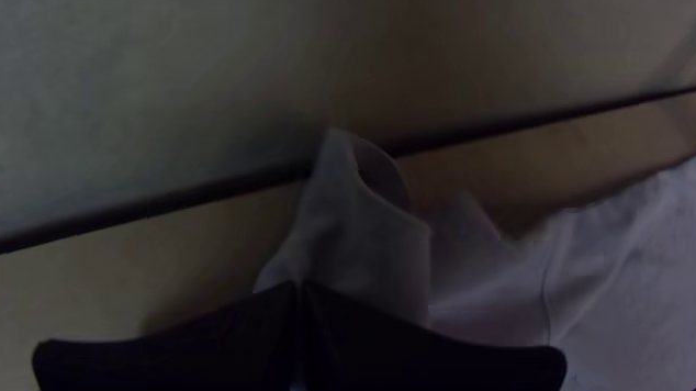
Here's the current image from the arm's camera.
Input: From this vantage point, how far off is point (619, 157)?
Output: Roughly 9.9 in.
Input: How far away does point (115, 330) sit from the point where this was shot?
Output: That's 5.0 in.
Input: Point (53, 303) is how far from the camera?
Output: 4.8 in from the camera.
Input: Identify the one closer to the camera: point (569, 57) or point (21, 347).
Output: Point (21, 347) is closer.
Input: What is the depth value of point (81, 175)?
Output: About 5.4 in.
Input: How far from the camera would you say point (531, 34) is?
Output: That's 6.8 in.
